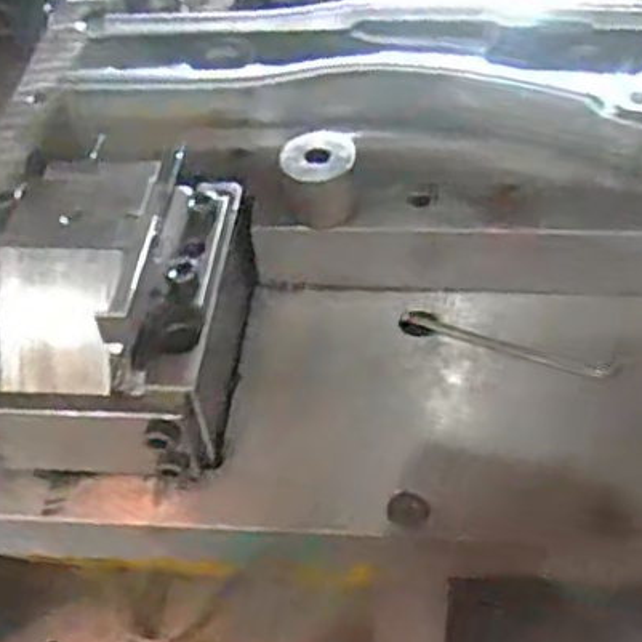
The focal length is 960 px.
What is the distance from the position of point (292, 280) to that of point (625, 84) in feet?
0.72

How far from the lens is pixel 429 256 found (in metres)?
0.54

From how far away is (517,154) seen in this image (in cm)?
54.6

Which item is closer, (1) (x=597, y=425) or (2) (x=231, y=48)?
(1) (x=597, y=425)

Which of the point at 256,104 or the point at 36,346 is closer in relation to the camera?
the point at 36,346

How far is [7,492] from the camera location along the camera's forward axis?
1.610 ft

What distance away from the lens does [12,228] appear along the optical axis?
0.47 meters

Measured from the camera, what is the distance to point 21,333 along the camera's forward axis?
45.8 cm

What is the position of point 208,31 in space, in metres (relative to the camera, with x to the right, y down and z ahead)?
(-0.073, -0.189, 0.635)

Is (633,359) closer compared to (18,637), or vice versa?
(633,359)

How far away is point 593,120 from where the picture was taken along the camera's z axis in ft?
1.77

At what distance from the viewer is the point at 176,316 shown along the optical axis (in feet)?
1.53

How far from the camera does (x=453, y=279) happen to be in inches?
21.20

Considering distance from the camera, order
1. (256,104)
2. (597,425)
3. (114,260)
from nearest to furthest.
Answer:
(114,260)
(597,425)
(256,104)

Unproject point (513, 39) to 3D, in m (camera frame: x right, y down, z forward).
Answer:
(0.120, -0.175, 0.601)

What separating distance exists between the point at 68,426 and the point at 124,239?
0.10 meters

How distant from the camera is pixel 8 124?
0.60m

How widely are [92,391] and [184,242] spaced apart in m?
0.09

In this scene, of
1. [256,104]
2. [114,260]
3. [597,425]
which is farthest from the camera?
[256,104]

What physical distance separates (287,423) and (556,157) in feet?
0.70

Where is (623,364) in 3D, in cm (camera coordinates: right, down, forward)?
(16.2, 2.3, 50.9)

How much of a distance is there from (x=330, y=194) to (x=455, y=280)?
8.5 centimetres

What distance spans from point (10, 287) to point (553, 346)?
282mm
